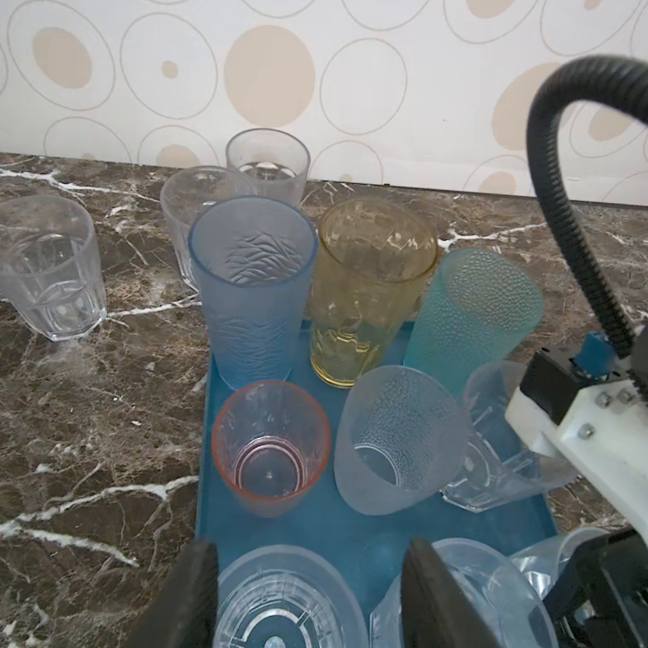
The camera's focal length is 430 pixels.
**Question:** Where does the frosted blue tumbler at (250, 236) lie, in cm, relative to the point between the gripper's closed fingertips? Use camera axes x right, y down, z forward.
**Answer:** (-4.0, -11.1, 21.3)

